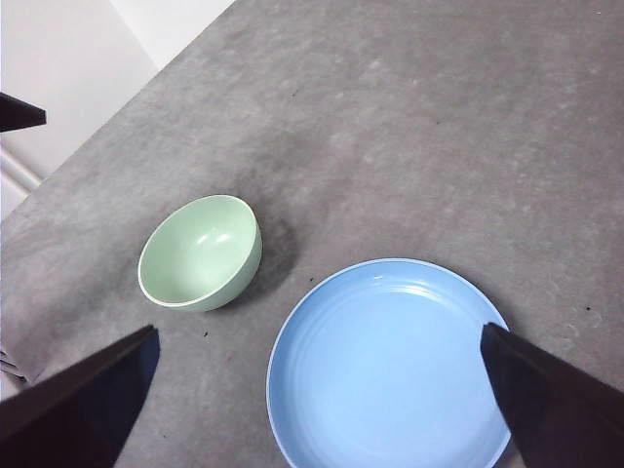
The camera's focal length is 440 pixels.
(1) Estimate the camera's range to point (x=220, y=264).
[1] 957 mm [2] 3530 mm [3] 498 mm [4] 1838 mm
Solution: [3] 498 mm
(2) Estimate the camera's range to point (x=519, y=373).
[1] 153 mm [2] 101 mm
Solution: [2] 101 mm
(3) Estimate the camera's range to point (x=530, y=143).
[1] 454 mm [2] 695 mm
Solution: [1] 454 mm
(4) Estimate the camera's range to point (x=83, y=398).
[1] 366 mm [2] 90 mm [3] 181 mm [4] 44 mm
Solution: [2] 90 mm
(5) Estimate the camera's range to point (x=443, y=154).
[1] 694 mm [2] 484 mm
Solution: [2] 484 mm
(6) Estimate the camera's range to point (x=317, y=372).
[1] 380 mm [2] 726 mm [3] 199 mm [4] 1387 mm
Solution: [1] 380 mm
